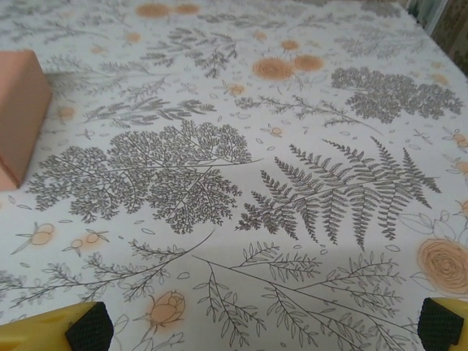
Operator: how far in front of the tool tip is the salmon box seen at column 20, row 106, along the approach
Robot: About 158 mm along the axis.
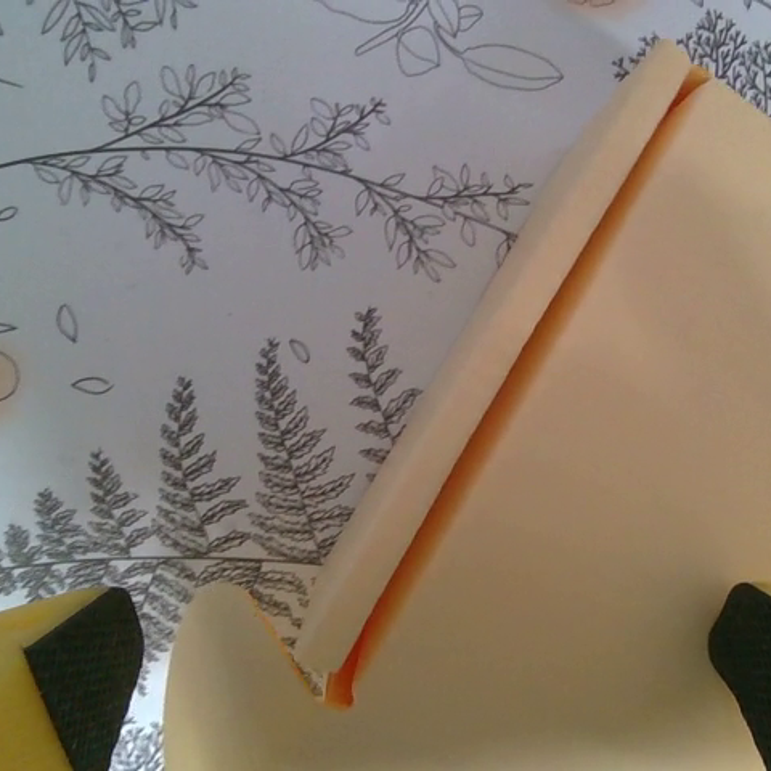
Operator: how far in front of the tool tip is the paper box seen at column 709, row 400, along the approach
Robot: About 30 mm along the axis.
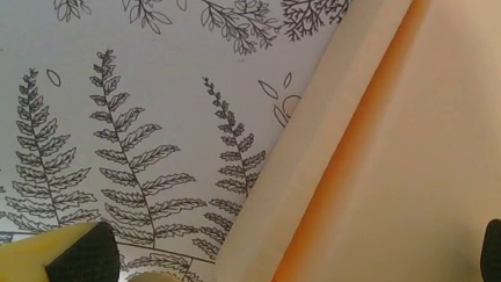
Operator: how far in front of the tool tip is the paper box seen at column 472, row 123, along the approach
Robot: About 19 mm along the axis.
